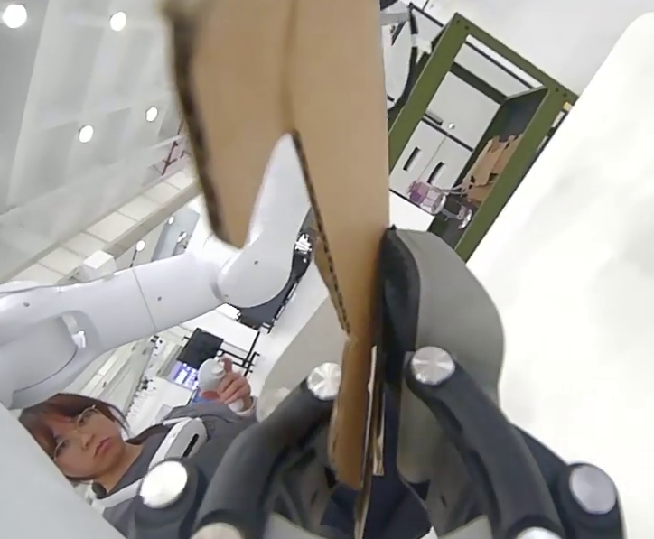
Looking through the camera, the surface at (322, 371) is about 4 inches away.
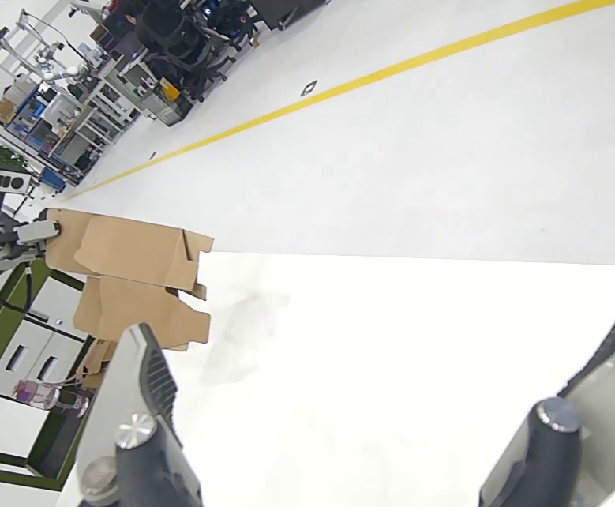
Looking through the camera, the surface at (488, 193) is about 46 inches away.
